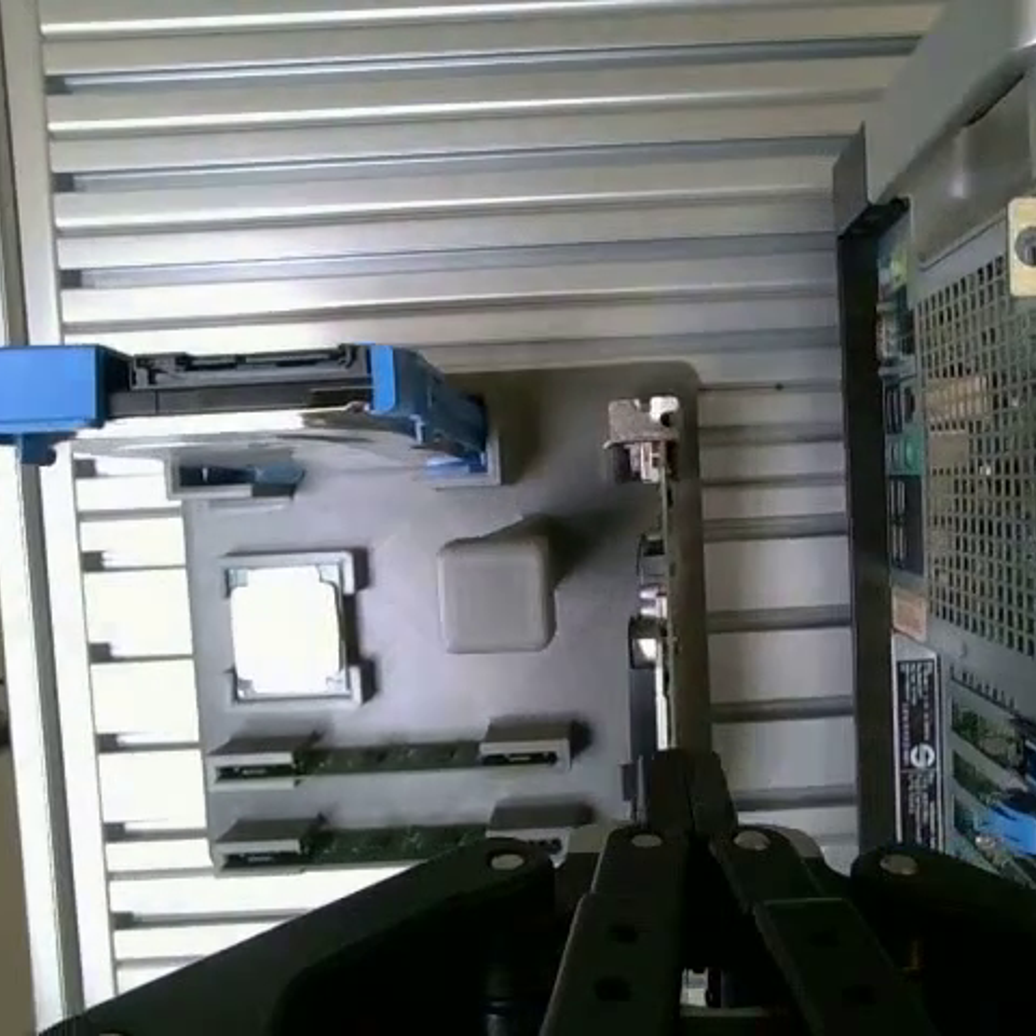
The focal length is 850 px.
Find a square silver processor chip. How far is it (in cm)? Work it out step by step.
Position in the image: (288, 598)
Opposite edges: (288, 555), (297, 700)
Span in pixels = sqrt((297 - 288)^2 + (700 - 555)^2) = 145 px
True span: about 5.9 cm
Distance from the camera = focal length * true span / span in pixels = 850 * 5.9 / 145 = 34.6 cm
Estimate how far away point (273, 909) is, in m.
0.37
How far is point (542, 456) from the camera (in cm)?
35.4
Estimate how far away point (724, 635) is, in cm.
36.2
